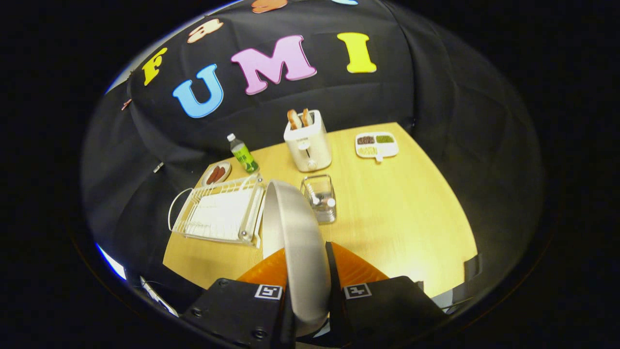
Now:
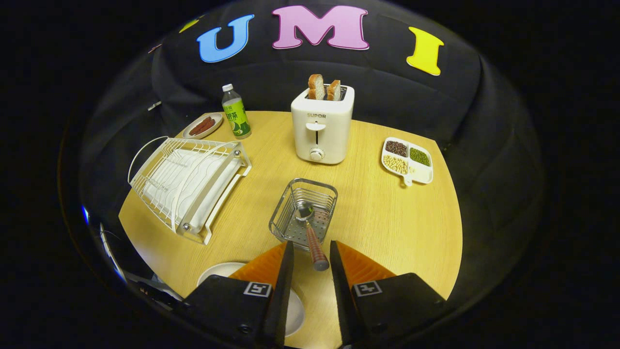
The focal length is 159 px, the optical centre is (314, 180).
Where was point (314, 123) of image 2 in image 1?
[303, 144]
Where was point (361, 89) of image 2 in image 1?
[325, 107]
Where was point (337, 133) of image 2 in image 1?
[319, 146]
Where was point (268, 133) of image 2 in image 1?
[272, 163]
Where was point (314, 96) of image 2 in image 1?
[295, 127]
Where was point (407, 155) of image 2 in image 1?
[374, 141]
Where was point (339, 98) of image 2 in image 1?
[311, 122]
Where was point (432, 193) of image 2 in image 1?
[403, 159]
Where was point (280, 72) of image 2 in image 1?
[259, 115]
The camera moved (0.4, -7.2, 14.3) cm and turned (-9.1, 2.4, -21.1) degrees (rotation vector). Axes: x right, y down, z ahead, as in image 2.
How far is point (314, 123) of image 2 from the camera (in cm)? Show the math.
Match in image 1: (303, 144)
Lens distortion: too large to triangulate
Depth ~ 27.6 cm
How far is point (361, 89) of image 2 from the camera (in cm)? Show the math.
Match in image 1: (325, 107)
Lens distortion: too large to triangulate
Depth ~ 48.9 cm
